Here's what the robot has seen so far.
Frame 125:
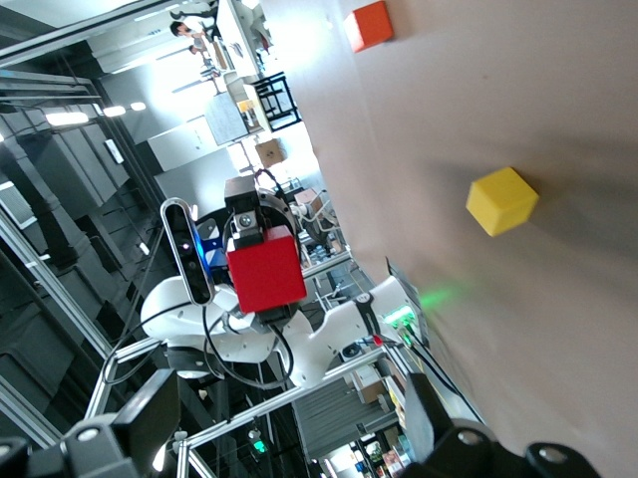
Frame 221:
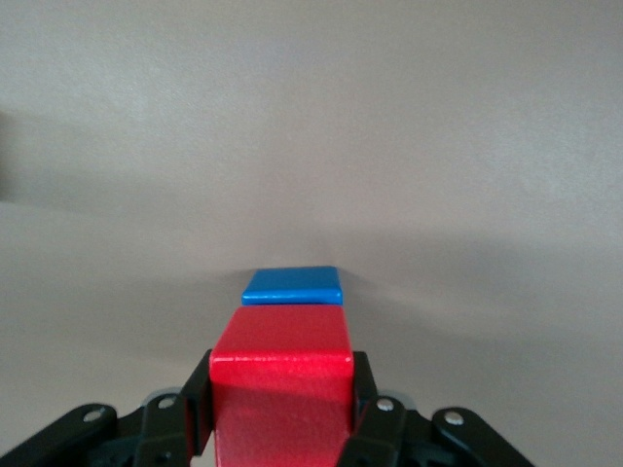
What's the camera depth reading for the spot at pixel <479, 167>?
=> I'd say 0.219m.
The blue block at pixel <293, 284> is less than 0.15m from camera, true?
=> No.
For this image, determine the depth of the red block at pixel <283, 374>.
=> Depth: 0.134m.
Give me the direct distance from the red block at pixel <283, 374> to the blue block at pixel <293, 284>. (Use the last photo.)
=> roughly 0.064m
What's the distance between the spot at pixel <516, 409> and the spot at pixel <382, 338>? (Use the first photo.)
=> Around 0.477m.
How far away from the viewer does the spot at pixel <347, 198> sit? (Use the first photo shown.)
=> 1.305m from the camera.
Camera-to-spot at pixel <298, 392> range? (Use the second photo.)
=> Approximately 0.135m.
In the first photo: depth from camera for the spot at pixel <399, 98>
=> Roughly 0.623m.
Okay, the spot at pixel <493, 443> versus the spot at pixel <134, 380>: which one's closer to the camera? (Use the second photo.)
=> The spot at pixel <493, 443> is the nearer one.
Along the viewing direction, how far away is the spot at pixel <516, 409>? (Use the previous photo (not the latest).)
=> About 0.683m.
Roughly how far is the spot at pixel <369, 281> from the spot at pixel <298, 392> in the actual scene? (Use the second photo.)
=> Approximately 0.106m.
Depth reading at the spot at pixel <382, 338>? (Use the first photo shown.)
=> 1.128m from the camera.
